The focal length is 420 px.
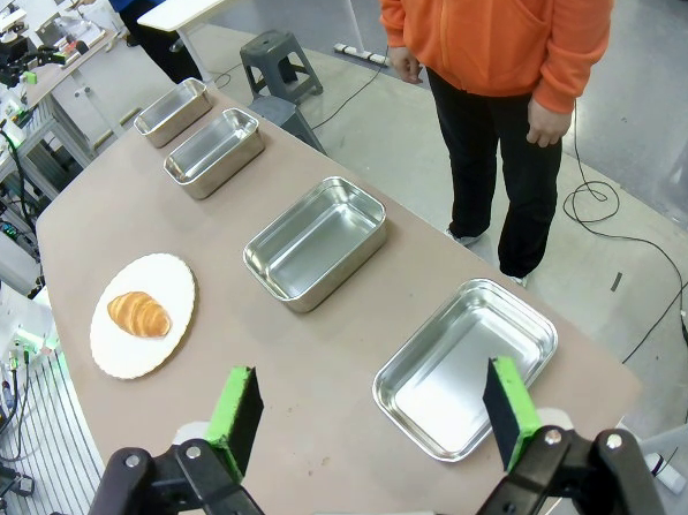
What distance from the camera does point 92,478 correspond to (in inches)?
25.13

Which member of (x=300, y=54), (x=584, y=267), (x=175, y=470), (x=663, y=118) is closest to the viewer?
(x=175, y=470)

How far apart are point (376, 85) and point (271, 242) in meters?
1.952

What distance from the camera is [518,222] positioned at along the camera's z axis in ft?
3.719

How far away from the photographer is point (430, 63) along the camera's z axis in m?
0.770

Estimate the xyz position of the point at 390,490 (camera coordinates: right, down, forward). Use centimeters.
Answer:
(4.9, 25.2, 39.9)

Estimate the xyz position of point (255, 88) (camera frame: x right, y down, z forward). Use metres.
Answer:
(-0.534, -1.014, 2.313)

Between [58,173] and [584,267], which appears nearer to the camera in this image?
[584,267]

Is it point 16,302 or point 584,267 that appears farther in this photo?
point 584,267

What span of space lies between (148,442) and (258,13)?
12.714 ft

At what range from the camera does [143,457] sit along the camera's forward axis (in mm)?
84

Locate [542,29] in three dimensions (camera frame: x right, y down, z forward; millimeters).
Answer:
(320, -371, 549)

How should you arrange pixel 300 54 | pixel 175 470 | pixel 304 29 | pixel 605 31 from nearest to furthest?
1. pixel 175 470
2. pixel 605 31
3. pixel 300 54
4. pixel 304 29

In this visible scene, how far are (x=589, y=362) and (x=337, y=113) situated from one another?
2041 millimetres

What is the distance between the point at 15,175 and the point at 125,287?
2.219 meters

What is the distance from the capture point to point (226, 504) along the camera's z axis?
0.243 feet

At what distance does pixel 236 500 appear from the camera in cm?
7.5

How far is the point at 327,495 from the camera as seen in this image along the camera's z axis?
1.352 feet

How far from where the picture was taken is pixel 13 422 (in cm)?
74.7

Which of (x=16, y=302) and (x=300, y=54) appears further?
(x=300, y=54)

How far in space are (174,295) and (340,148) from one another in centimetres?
157.5

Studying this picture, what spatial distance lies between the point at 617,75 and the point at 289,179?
2.116 metres

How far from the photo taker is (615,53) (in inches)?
73.86
